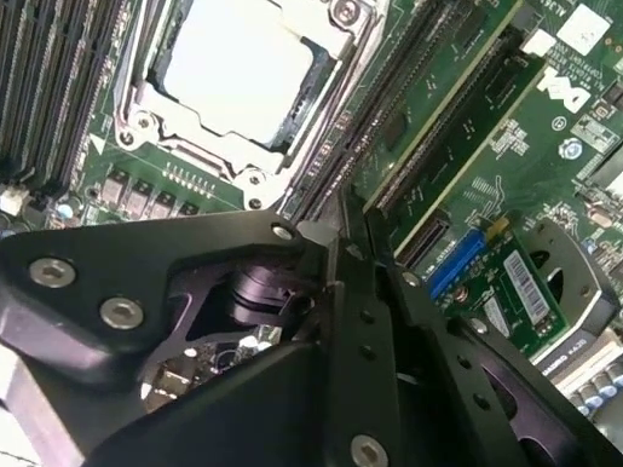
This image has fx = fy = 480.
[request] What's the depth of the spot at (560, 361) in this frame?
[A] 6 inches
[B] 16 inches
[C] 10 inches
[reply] A
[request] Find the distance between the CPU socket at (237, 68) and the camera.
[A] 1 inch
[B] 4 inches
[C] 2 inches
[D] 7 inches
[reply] D
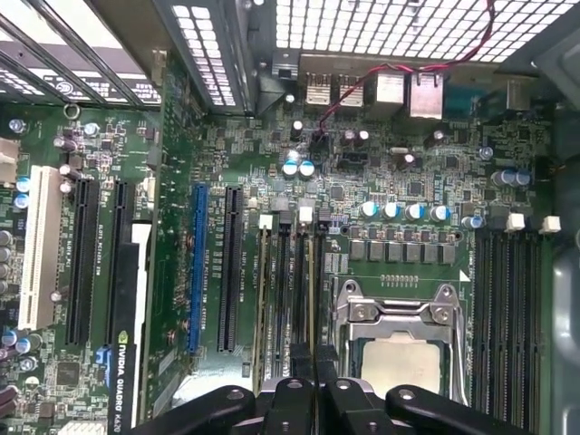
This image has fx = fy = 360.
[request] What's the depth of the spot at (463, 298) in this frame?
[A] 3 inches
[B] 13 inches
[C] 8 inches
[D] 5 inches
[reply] C
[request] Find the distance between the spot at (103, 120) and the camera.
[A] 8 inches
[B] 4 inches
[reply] A
